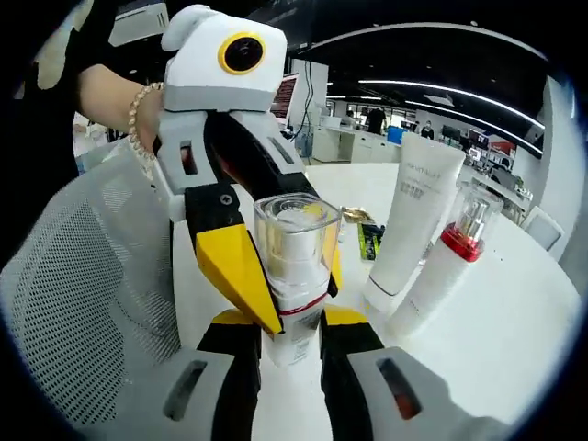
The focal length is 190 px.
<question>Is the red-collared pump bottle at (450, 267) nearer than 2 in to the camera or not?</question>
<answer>no</answer>
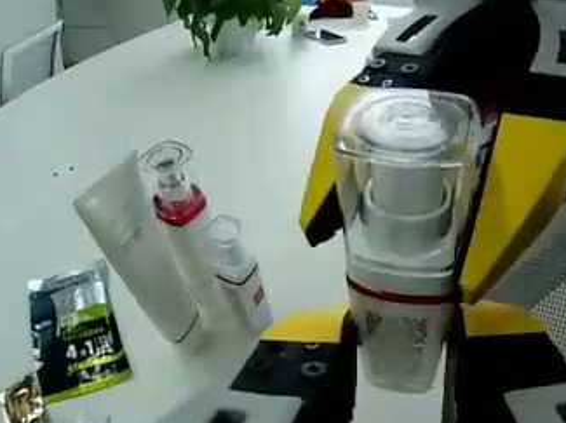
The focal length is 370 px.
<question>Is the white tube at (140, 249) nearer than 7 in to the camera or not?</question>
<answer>no</answer>
